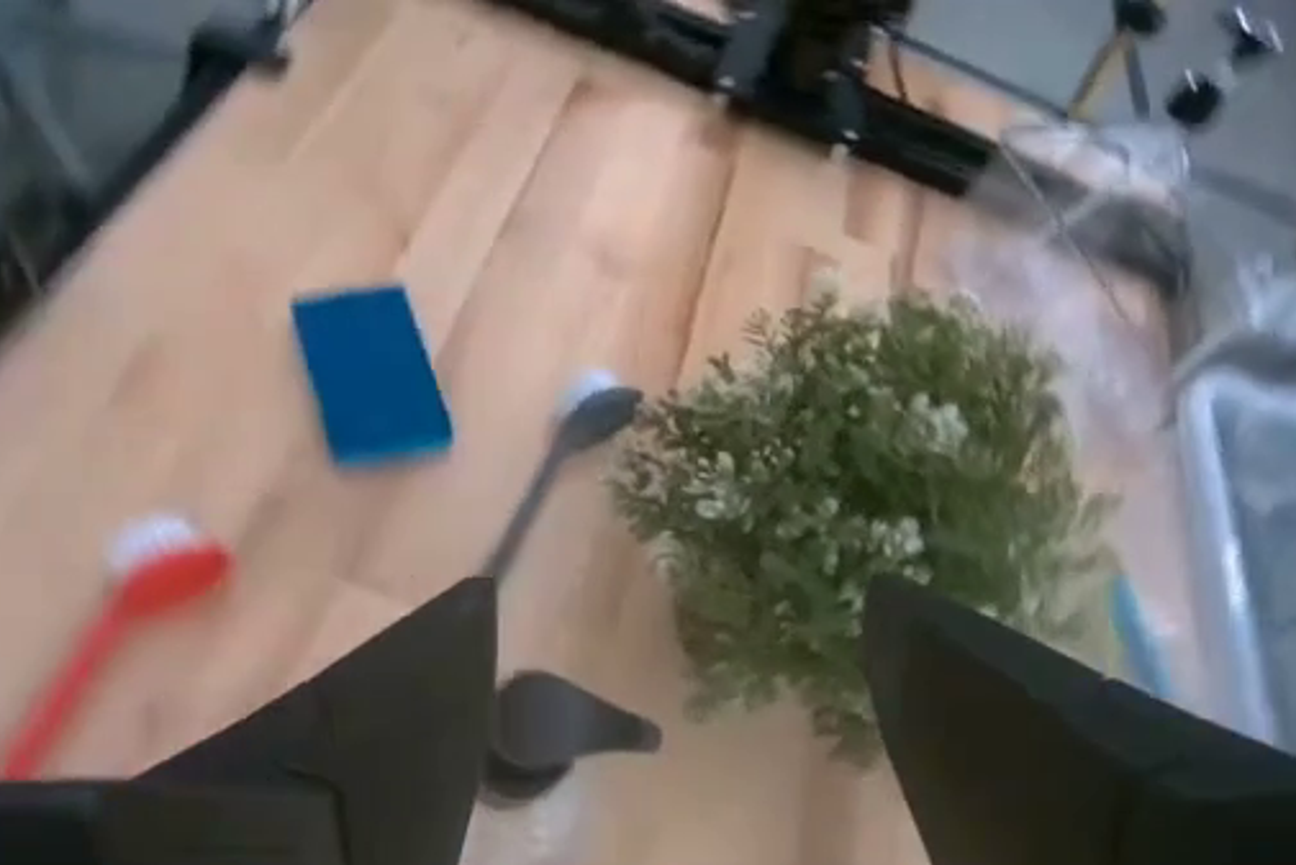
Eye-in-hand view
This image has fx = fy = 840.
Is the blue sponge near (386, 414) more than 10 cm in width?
no

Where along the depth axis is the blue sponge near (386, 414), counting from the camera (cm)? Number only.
43.3

